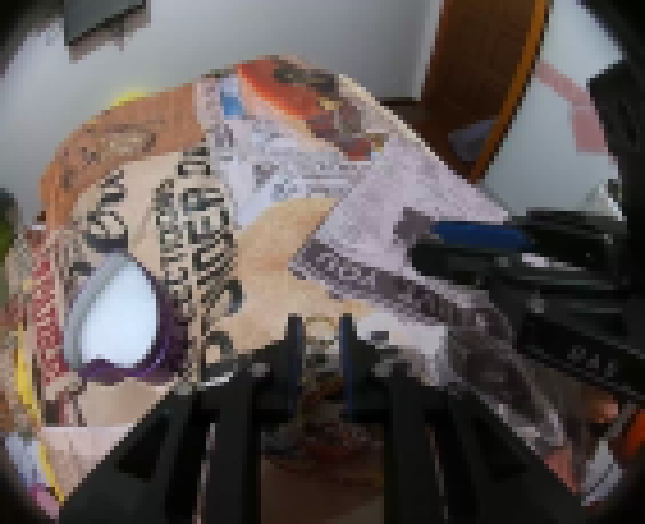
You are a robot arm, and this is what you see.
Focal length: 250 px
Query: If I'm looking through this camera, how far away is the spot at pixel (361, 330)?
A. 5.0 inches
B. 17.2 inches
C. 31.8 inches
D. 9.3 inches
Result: A
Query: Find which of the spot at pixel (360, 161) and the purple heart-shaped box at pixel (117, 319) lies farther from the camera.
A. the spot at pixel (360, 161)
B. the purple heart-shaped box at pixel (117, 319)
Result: A
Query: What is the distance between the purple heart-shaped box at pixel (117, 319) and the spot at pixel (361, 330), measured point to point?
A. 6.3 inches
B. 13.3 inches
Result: A
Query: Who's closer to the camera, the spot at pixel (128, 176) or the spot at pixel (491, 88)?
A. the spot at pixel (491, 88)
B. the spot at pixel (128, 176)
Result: B
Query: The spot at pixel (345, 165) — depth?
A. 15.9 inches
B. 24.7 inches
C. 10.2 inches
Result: C
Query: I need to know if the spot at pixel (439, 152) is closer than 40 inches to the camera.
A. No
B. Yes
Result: A
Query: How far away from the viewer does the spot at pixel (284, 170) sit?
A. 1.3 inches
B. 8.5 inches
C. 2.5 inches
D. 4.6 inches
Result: B
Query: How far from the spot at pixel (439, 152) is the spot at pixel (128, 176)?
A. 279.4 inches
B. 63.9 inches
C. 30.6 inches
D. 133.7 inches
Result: B
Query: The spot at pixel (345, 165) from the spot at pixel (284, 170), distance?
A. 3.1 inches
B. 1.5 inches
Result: A
